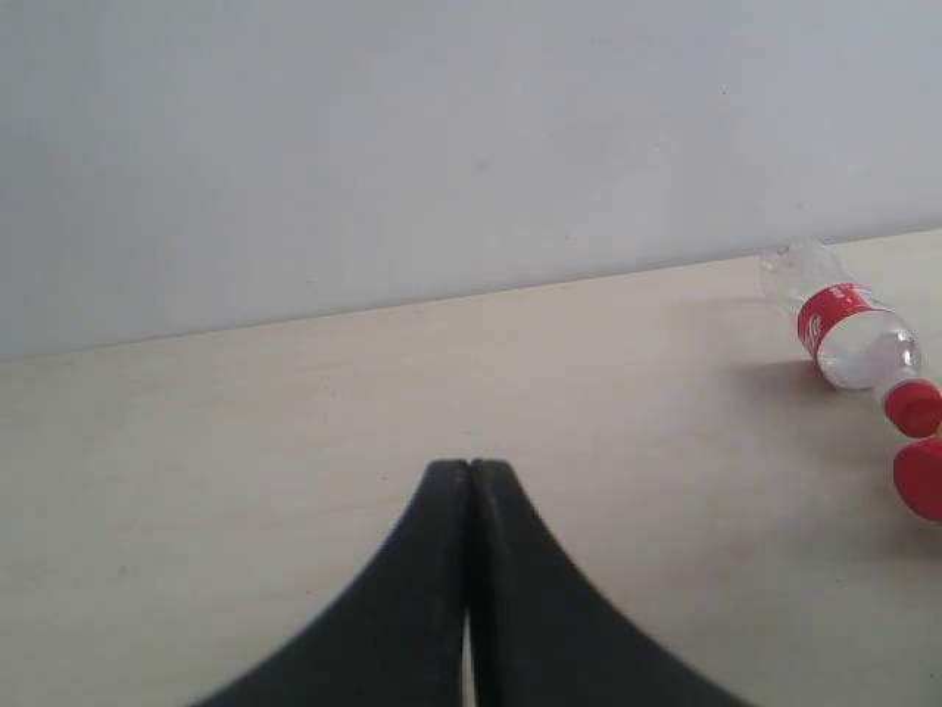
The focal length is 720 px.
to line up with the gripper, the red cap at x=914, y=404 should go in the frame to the left.
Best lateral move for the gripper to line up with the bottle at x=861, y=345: right.
